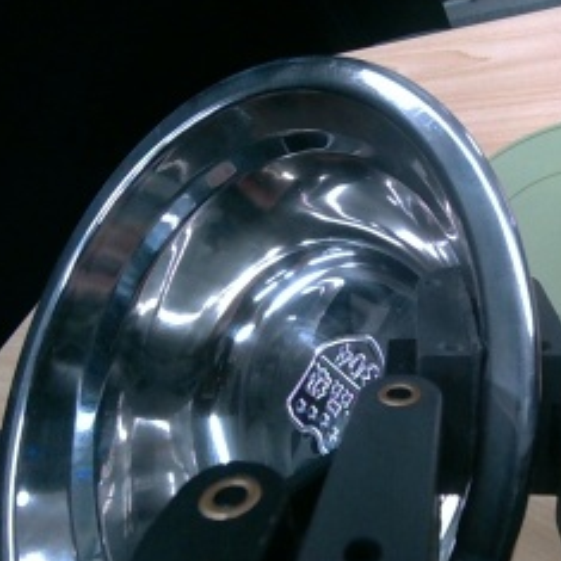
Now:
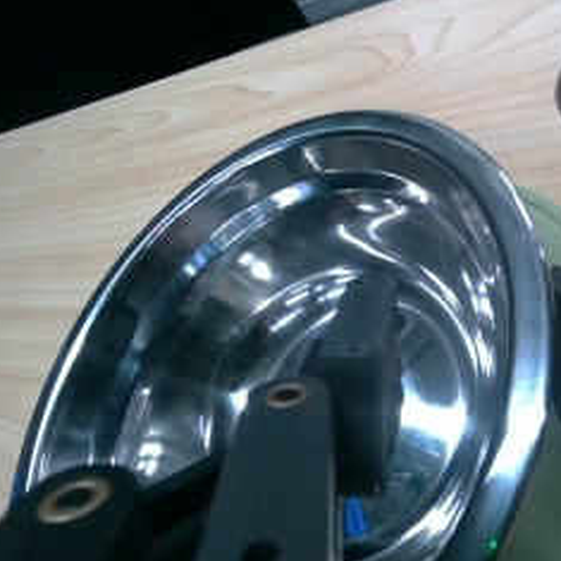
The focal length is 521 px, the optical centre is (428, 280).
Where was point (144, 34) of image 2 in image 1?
[309, 18]
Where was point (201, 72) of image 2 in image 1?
[423, 41]
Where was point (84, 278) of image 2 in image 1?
hidden
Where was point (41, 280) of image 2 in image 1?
hidden
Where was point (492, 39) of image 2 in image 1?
out of view
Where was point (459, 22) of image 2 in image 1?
out of view
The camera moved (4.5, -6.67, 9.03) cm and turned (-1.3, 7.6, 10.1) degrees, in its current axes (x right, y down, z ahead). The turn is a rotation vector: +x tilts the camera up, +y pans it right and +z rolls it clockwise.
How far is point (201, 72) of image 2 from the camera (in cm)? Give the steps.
Same point in image 1: (423, 41)
Lens distortion: small
Corrected for the turn = (423, 41) rotated by (1.3, -7.6, -10.1) degrees = (309, 34)
Disparity in x = 309 - 201 = 108 px
Pixels from centre = 309 - 428 = -119 px
Depth = (focal length × move right - pixels from centre × move ahead) / disparity = (521 × 4.5 - (-119) × 9.03) / 108 = (2344.5 - (-1074.57)) / 108 = 3419.07 / 108 = 31.7 cm
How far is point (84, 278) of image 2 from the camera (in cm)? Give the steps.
Same point in image 1: hidden, so can't triangulate
Estimated depth ≈ 26.1 cm
